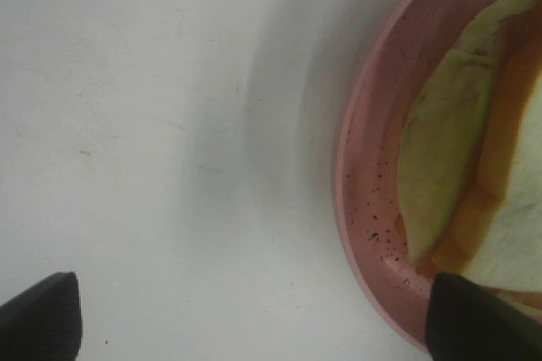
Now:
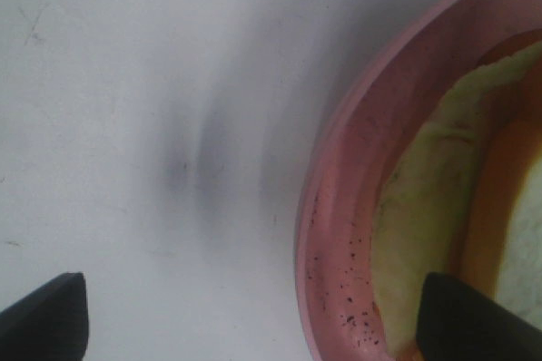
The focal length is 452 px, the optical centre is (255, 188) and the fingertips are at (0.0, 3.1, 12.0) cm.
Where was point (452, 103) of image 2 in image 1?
[473, 33]
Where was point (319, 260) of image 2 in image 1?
[350, 178]
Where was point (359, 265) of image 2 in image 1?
[385, 185]
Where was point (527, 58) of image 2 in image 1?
out of view
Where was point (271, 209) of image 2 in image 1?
[309, 134]
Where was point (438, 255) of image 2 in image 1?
[457, 167]
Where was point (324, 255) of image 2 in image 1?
[355, 174]
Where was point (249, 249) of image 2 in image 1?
[288, 169]
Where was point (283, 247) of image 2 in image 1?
[318, 168]
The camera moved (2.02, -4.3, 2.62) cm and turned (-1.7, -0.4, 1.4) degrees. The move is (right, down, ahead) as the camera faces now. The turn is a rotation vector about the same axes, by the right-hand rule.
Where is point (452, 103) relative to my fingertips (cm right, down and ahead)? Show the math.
Same point in image 1: (473, 33)
Lens distortion: small
Without the rotation = (473, 33) rotated by (1.7, 0.4, -1.4) degrees = (475, 12)
Disparity in y = 12 − 103 = -91 px
Pixels from centre = 12 − 188 = -176 px
Depth = (focal length × move down − pixels from centre × move ahead) / disparity = (452 × (-4.3) − (-176) × 2.62) / (-91) = (-1943.6 − (-461.12)) / (-91) = -1482.48 / (-91) = 16.3 cm
Right of the camera = (x − centre x) × depth / focal length = (452 − 255) × 16.3 / 452 = 7.1 cm
Down from the camera = (y − centre y) × depth / focal length = (103 − 188) × 16.3 / 452 = -3.1 cm
From the fingertips = (right, down, depth) − fingertips = (7.1, -3.1, 16.3) − (0.0, 3.1, 12.0) = (7.1, -6.2, 4.3) cm
Between the fingers? no
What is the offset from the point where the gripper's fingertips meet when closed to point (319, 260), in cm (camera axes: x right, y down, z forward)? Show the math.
Same point in image 1: (350, 178)
Lens distortion: small
Without the rotation = (350, 178) rotated by (1.7, 0.4, -1.4) degrees = (353, 162)
Disparity in y = 162 − 260 = -98 px
Pixels from centre = 162 − 188 = -26 px
Depth = (focal length × move down − pixels from centre × move ahead) / disparity = (452 × (-4.3) − (-26) × 2.62) / (-98) = (-1943.6 − (-68.12)) / (-98) = -1875.48 / (-98) = 19.1 cm
Right of the camera = (x − centre x) × depth / focal length = (319 − 255) × 19.1 / 452 = 2.7 cm
Down from the camera = (y − centre y) × depth / focal length = (260 − 188) × 19.1 / 452 = 3.0 cm
From the fingertips = (right, down, depth) − fingertips = (2.7, 3.0, 19.1) − (0.0, 3.1, 12.0) = (2.7, -0.1, 7.1) cm
Between the fingers? no
